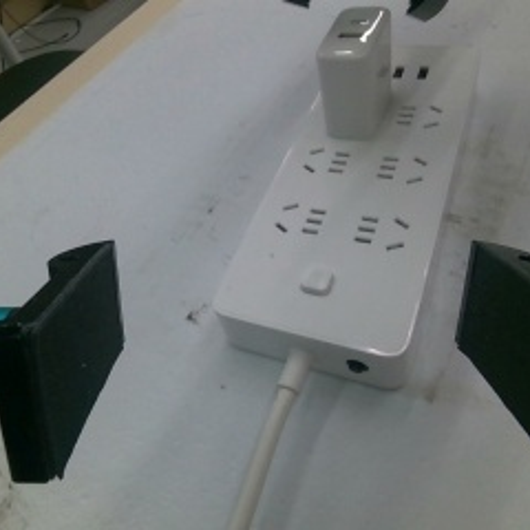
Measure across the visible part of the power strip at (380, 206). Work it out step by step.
True size ≈ 8.4 cm
Edges: (275, 180), (440, 222)
Apparent size = √((440 - 275)² + (222 - 180)²) = 170 px
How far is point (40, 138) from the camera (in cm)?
39.4
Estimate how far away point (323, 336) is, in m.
0.191
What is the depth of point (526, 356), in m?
0.086
